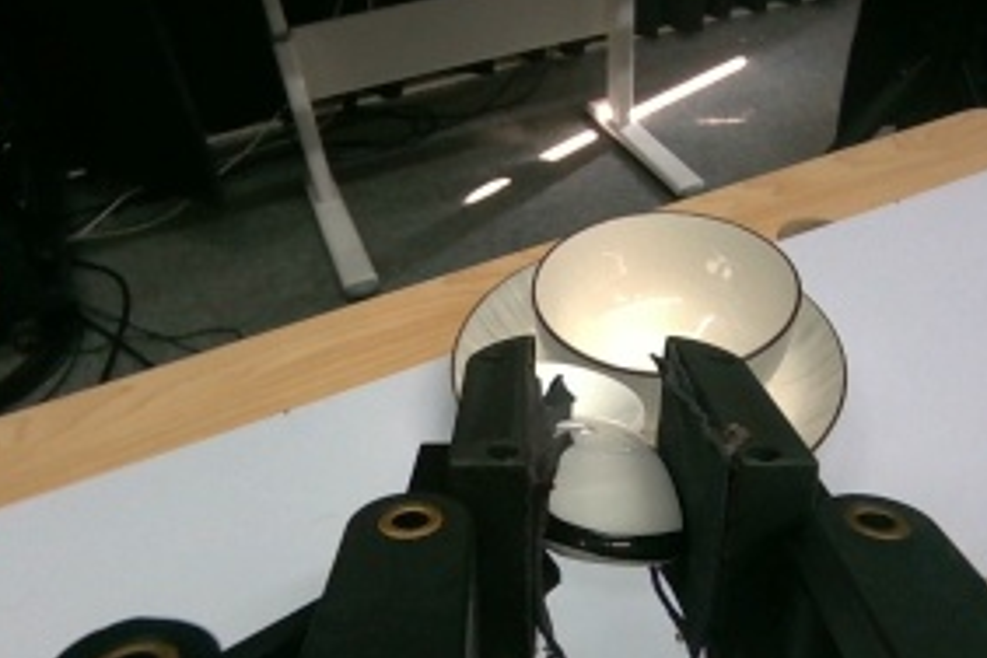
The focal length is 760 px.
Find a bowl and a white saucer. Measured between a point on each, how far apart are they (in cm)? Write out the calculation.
Bowl: pixel (656, 278), depth ≈ 37.3 cm
White saucer: pixel (803, 383), depth ≈ 35.1 cm
Gap in the image plane ≈ 8.2 cm
Depth gap = 37.3 − 35.1 = 2.2 cm
Total distance = √(gap in the image plane² + depth gap²) = √(8.2² + 2.2²) = 8.5 cm
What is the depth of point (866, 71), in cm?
143.6
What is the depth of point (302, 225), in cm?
173.2
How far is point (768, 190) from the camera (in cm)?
54.7
